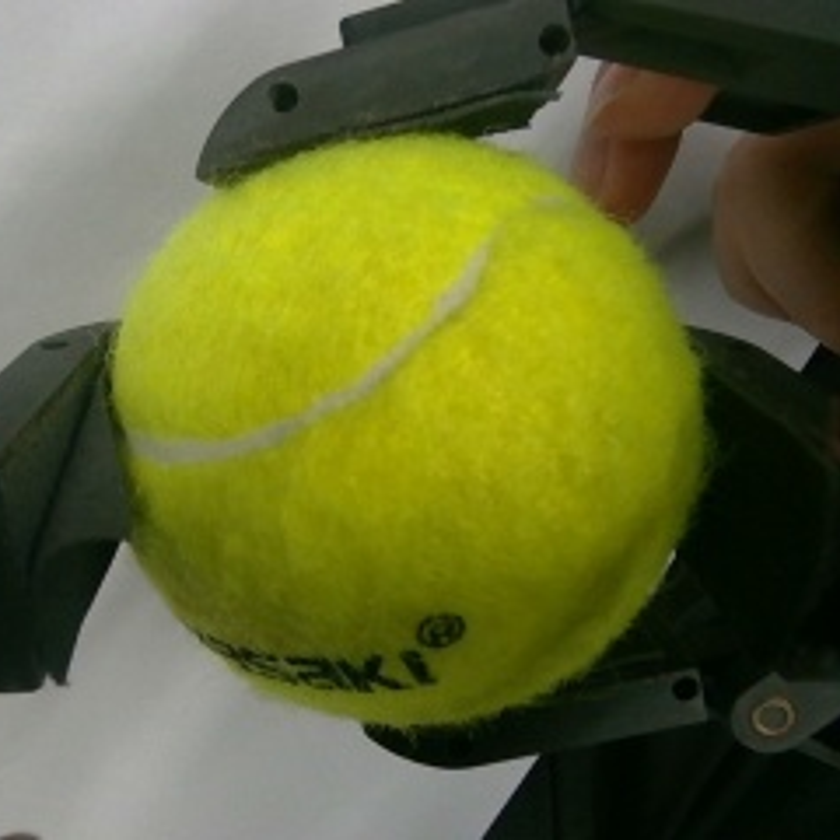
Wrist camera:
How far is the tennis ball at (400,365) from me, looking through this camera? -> I'd estimate 72 mm.
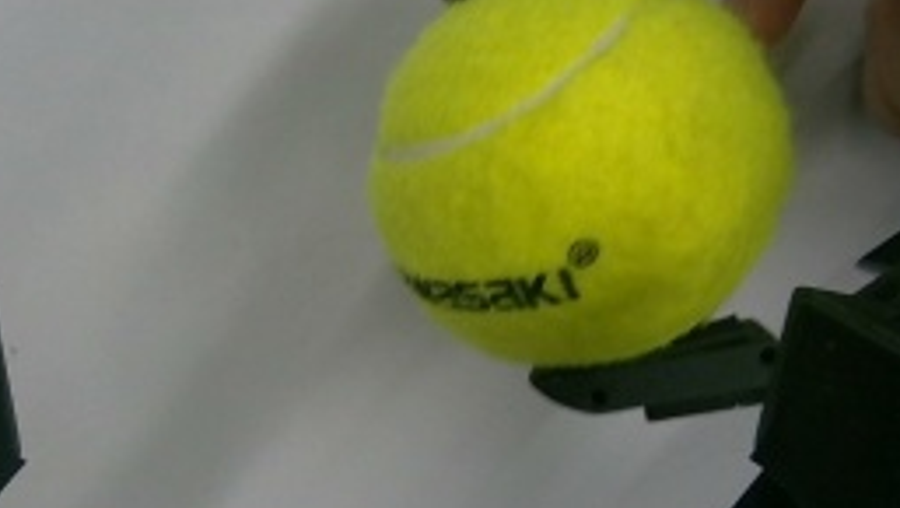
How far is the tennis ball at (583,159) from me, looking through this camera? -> I'd estimate 100 mm.
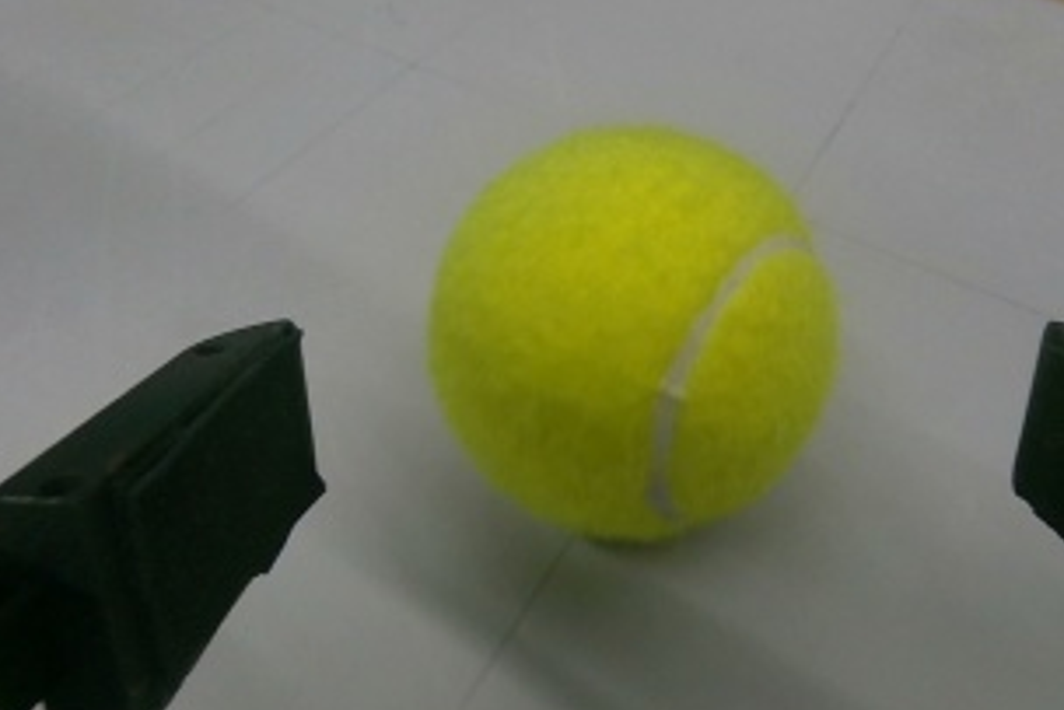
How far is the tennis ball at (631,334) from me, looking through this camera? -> I'd estimate 97 mm.
